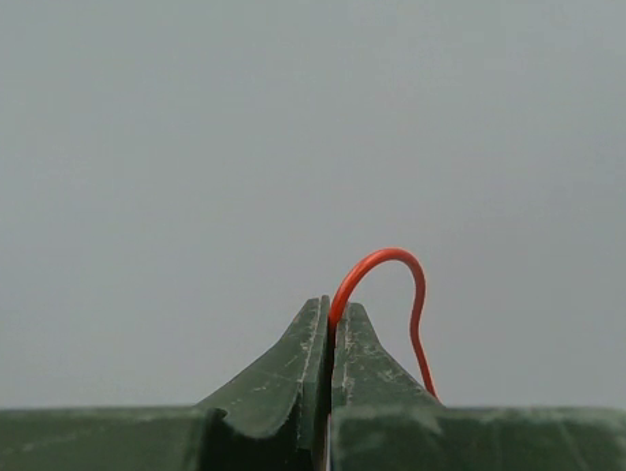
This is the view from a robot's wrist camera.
(1) How far would I have to move to get from the spot at x=438, y=277 to the spot at x=152, y=250 in a straight line, in inches?
Solution: ~11in
(2) is the spot at x=113, y=336 further away than 10in from cam
Write 1 for yes and 0 for no.
Solution: 1
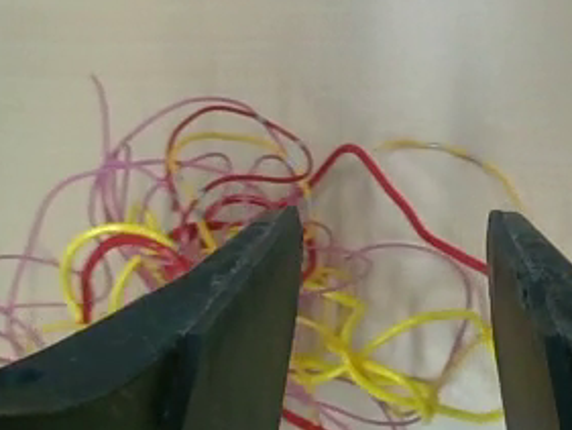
(3) How far would I have to move to get from the spot at x=269, y=76 to the spot at x=546, y=343 in a straight line, in inches?
Solution: ~8in
(4) is the spot at x=269, y=76 further away than 6in from cam
Write 1 for yes and 0 for no.
Solution: 1
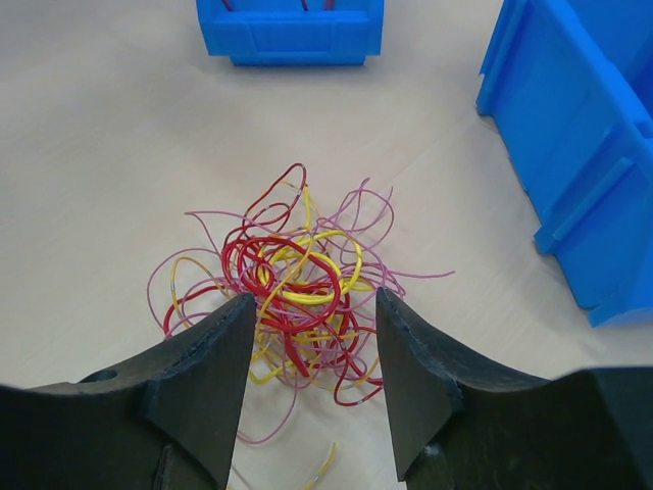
(5) How far would I have to move to get from the spot at x=281, y=361 to the spot at x=121, y=332 in a straight line, in inches?
Solution: ~4in
(6) is the spot at x=608, y=140 further away than 6in from cam
Write 1 for yes and 0 for no.
Solution: 1
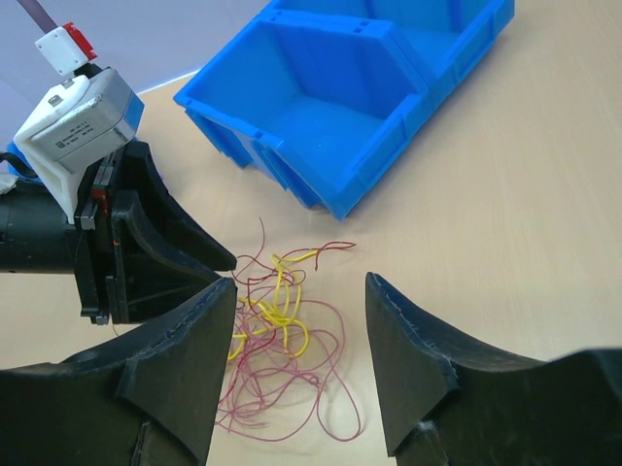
(7) How far would I have to move to get from the spot at x=599, y=313 to the spot at x=256, y=59 in a straight line, in inches?
Solution: ~17in
(8) is the spot at x=431, y=369 further away than 1.6in from cam
Write 1 for yes and 0 for no.
Solution: 1
